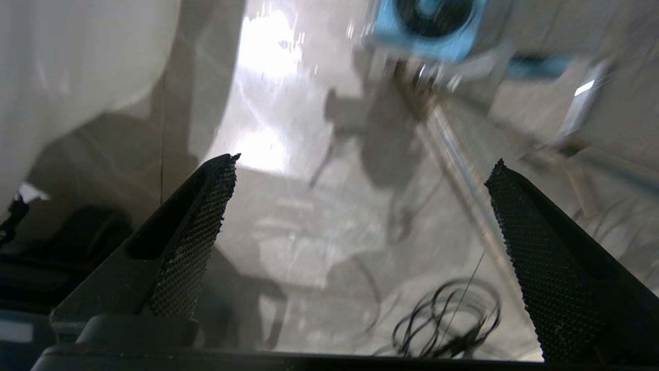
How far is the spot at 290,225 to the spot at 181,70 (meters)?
0.304 m
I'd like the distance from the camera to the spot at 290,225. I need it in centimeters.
59.6 cm
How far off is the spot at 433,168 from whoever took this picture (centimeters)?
57.3 cm
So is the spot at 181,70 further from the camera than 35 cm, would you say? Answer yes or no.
Yes
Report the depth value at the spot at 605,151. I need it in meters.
0.192 m
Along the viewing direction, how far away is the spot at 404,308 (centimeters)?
66.9 cm
